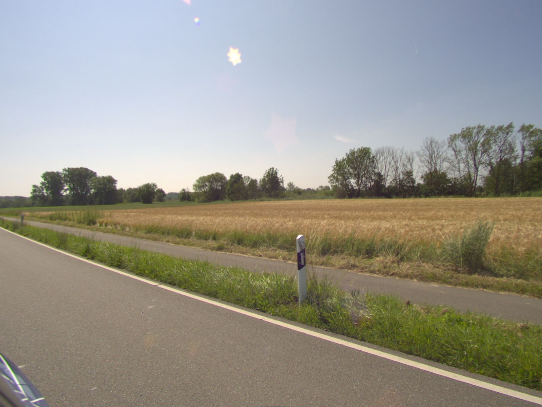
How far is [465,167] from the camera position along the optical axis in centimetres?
6649

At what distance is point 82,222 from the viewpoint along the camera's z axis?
2737cm

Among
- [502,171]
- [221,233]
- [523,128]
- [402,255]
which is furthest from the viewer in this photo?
[502,171]

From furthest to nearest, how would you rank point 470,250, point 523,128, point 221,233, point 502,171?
point 502,171
point 523,128
point 221,233
point 470,250

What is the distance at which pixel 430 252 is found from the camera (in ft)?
27.8

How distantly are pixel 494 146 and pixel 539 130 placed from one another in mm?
13529

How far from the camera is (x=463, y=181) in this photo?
7676cm

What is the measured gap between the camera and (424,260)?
27.1 ft

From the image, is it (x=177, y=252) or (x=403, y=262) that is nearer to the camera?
(x=403, y=262)

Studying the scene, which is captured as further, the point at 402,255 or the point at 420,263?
the point at 402,255

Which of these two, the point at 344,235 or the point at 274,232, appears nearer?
the point at 344,235

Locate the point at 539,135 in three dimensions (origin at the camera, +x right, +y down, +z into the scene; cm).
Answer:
(4913, -1205, 6072)

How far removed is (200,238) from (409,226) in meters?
8.73

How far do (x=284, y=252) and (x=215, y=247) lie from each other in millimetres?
2990

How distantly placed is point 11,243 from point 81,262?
7.54 meters

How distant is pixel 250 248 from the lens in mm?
12323

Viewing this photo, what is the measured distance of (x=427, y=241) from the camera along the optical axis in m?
9.00

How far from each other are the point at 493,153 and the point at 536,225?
69.1 metres

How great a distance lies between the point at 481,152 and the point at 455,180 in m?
13.2

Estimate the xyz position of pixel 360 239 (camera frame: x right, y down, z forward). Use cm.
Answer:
(265, 103, 996)

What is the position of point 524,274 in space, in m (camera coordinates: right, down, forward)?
(5.34, 1.46, 7.02)

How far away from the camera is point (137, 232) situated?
20063 mm

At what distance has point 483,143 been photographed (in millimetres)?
65066
